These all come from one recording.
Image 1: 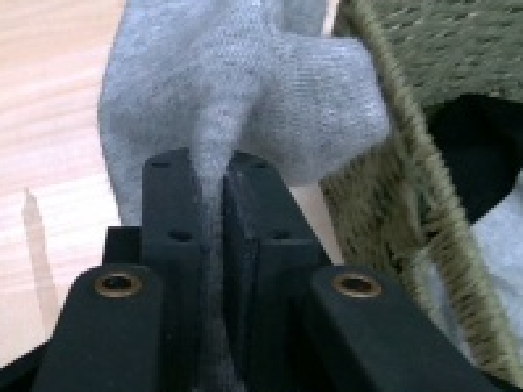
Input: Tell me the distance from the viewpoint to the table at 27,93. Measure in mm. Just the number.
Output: 313
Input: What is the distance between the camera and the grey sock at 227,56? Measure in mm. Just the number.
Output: 112
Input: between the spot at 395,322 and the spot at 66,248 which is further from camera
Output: spot at 66,248
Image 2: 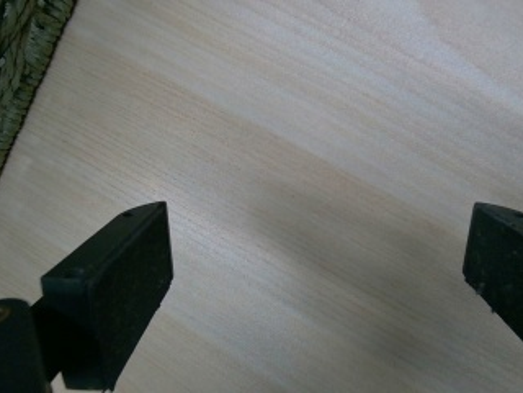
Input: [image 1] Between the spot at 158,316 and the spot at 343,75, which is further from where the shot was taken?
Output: spot at 343,75
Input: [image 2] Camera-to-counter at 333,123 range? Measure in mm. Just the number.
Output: 122
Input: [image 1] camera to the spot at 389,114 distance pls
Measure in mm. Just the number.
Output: 196
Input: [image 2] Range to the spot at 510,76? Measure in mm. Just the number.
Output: 108
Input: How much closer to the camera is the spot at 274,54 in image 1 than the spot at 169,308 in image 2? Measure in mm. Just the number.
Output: 25
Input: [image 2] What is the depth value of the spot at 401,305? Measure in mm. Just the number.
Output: 121
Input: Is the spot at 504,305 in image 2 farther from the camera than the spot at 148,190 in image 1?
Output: No
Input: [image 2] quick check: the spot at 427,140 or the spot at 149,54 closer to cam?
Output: spot at 427,140
